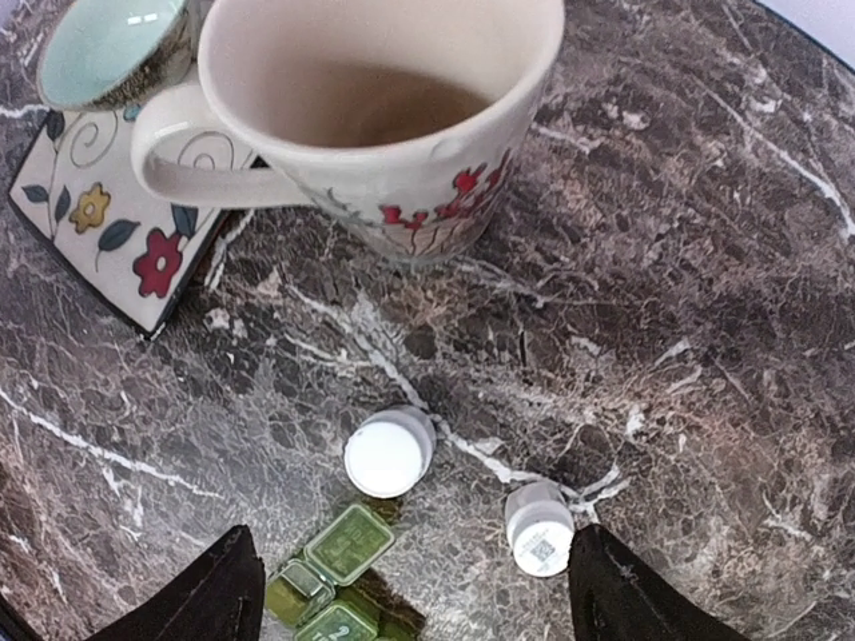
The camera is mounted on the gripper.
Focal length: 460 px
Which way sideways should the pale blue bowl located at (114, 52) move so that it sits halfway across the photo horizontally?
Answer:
right
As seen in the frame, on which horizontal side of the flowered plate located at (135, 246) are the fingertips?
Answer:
right
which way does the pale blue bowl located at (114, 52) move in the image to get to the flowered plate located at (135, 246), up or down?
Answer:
down
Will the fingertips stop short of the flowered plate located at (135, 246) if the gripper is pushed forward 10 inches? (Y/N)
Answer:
N
